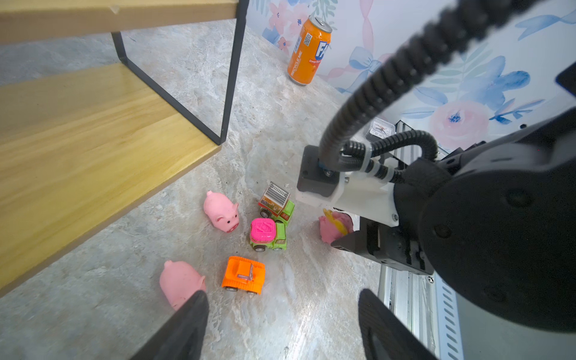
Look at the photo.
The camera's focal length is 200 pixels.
> would 5 cm of forward travel leave the gripper short of the pale pink rubbery pig at x=220, y=210
Yep.
> Would moving the gripper 20 cm in its pointing direction leave it still before the orange car?
Nope.
> teleop check: sideways distance from claw to the orange car, in centimetres? Digits only. Count right as positive.
-3.6
> Gripper pointing at the pale pink rubbery pig at x=220, y=210 with under 4.8 cm of offset from its axis?
Nope.
